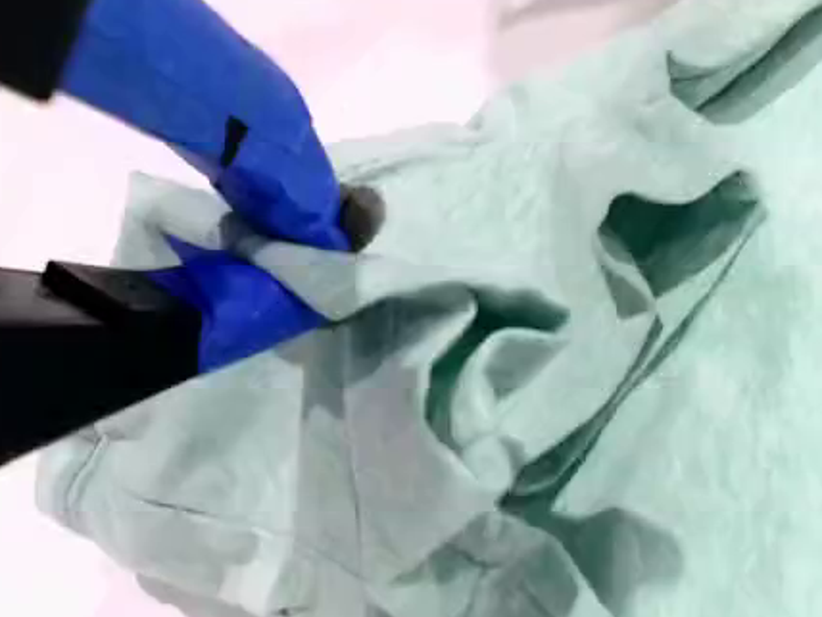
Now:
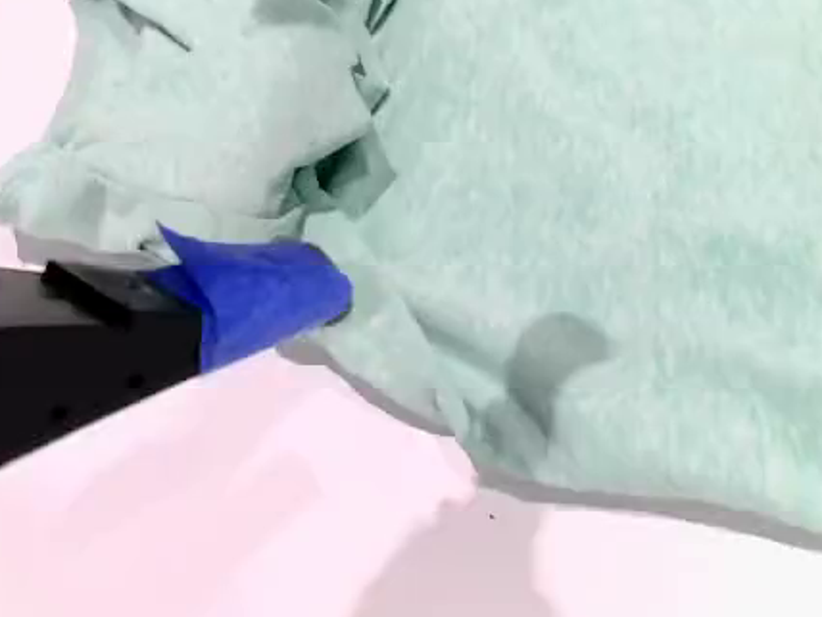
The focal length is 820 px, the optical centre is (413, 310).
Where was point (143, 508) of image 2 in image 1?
out of view
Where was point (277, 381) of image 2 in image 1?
out of view
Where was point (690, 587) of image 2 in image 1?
out of view
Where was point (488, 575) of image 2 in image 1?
out of view
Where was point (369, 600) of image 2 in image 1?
out of view
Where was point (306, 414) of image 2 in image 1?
out of view
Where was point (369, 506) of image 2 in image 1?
out of view
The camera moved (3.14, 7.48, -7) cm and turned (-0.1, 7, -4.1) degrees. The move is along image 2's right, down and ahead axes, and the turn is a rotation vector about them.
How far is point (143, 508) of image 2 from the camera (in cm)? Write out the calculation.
Match in image 1: out of view, so can't triangulate
Depth ≈ 19.5 cm
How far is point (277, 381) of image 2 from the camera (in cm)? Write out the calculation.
Match in image 1: out of view, so can't triangulate
Depth ≈ 18.9 cm
